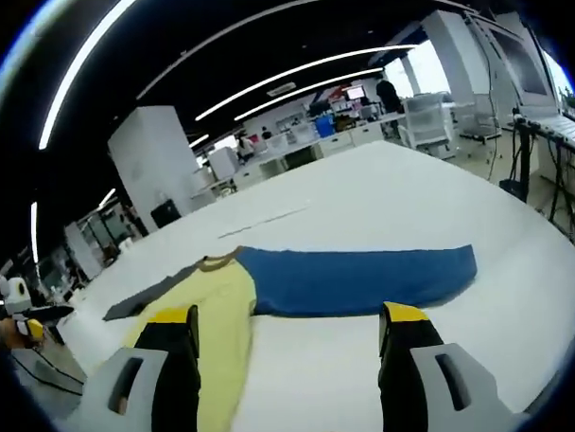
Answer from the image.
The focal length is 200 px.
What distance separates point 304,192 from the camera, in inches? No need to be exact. approximately 26 inches
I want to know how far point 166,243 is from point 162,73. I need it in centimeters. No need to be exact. approximately 276 centimeters
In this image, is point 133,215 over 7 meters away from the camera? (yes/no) no
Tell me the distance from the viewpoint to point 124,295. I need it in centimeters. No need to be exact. approximately 51 centimeters
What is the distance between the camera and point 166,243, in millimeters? approximately 865 millimeters
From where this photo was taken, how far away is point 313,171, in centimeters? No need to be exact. approximately 88 centimeters
